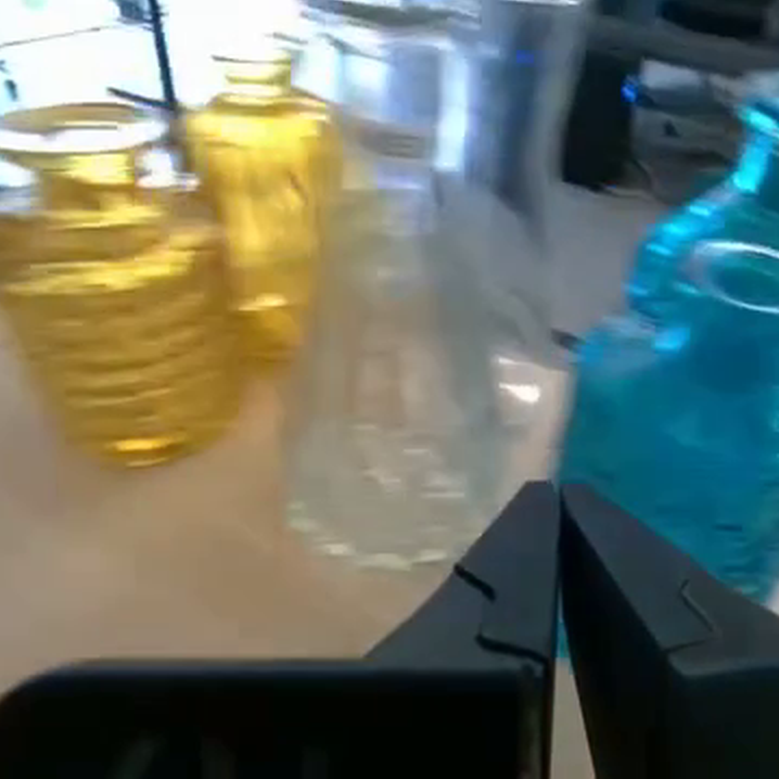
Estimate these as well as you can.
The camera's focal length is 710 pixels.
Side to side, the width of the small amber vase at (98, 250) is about 6.1 cm.
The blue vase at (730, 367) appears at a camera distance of 14.7 cm.
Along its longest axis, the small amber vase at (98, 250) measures 10.9 cm.
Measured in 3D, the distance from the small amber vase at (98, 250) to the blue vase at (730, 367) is 16.5 cm.
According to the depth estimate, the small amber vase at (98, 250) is 18.9 cm from the camera.
